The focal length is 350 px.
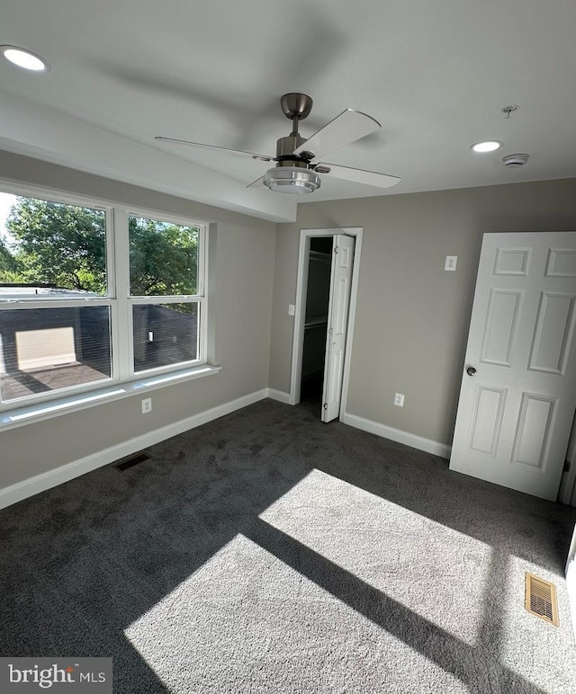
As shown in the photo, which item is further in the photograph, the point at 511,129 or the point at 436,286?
the point at 436,286

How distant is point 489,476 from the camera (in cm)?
287

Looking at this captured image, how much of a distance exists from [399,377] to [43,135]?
3.14 meters

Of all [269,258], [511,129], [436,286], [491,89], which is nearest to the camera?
[491,89]

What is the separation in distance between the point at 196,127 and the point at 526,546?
10.4 feet

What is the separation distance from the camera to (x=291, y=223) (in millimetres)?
3881

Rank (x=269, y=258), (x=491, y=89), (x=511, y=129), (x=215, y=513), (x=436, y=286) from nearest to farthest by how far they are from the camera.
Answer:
(x=491, y=89) → (x=511, y=129) → (x=215, y=513) → (x=436, y=286) → (x=269, y=258)

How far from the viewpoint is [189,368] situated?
3.43 metres

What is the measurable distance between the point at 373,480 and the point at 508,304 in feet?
5.56

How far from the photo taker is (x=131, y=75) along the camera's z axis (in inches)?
59.5

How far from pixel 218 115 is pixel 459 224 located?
6.85 feet

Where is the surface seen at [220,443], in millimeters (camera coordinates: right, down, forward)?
(-617, 879, 3199)

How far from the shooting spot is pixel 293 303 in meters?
4.00

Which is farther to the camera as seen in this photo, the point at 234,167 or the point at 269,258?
the point at 269,258

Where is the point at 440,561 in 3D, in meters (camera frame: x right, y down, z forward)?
(0.87, 1.23, 2.02)

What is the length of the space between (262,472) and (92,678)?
157 centimetres

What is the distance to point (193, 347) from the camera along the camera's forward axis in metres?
3.53

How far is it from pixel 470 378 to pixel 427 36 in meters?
2.36

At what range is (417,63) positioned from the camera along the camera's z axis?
1329 mm

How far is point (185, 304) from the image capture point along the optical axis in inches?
131

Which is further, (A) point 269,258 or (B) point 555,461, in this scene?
(A) point 269,258

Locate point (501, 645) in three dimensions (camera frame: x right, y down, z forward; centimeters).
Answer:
(95, 133, 156)

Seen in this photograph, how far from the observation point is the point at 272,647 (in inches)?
59.1
